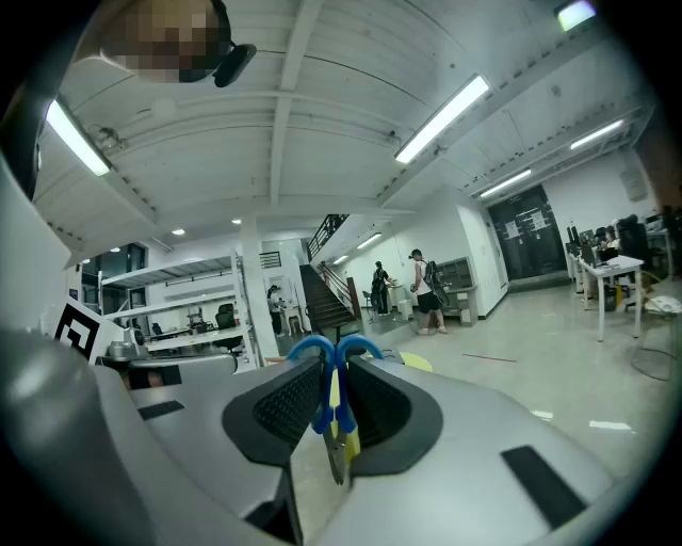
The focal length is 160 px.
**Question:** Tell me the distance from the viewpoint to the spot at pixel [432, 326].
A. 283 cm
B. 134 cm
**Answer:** A. 283 cm

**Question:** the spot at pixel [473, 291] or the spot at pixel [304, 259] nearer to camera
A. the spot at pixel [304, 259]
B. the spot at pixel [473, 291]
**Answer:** B. the spot at pixel [473, 291]

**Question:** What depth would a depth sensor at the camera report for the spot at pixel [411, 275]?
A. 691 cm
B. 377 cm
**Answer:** B. 377 cm

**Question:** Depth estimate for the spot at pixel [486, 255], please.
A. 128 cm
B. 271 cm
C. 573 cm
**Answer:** B. 271 cm

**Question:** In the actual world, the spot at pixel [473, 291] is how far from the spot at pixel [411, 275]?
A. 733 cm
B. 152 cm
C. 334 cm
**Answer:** B. 152 cm

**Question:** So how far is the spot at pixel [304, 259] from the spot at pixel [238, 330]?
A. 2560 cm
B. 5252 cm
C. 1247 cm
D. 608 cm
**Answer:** D. 608 cm

